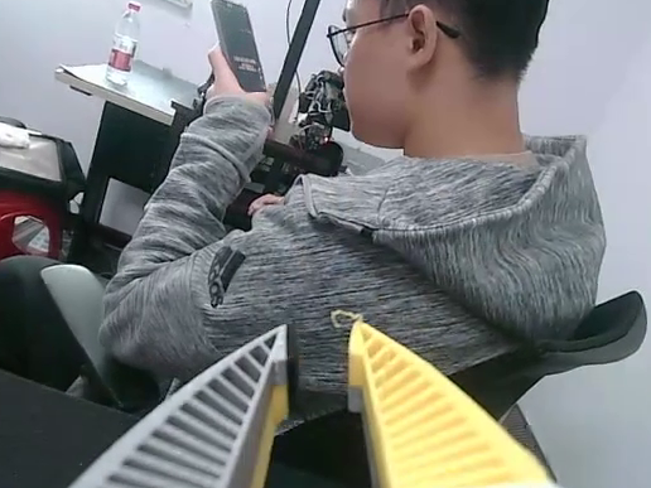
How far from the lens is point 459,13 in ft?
1.569

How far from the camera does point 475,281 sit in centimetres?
42.8

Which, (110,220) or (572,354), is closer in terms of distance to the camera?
(572,354)

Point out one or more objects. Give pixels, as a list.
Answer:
- seated person [420,231]

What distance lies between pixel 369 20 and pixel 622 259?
1094 millimetres

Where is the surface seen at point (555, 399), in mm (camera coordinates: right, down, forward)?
(578, 389, 1447)

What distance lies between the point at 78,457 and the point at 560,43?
1.704 metres

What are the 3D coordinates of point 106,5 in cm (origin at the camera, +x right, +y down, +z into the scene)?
(-68.1, -74.2, 179.1)

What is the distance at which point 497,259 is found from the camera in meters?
0.435

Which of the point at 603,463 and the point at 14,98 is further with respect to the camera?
the point at 14,98

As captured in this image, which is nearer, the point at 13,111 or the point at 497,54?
the point at 497,54

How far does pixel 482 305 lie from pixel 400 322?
0.063 m

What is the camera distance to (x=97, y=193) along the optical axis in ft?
5.574

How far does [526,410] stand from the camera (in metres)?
1.543

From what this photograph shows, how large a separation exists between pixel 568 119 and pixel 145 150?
1241 millimetres

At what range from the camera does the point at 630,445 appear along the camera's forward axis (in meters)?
1.177

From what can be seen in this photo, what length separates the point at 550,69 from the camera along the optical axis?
5.600 feet

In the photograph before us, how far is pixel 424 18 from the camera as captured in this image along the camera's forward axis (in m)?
0.487
